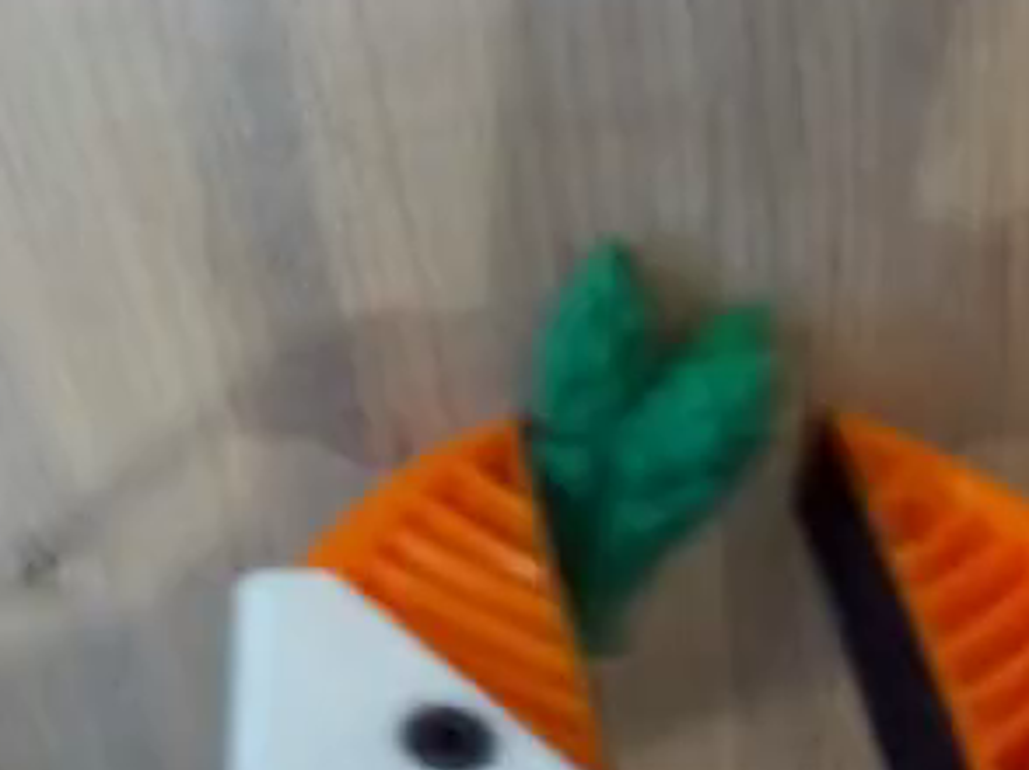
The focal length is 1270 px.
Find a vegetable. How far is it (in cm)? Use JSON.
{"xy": [642, 432], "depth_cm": 18.4}
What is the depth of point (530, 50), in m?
0.164
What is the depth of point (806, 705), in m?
0.225
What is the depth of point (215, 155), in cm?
17.0
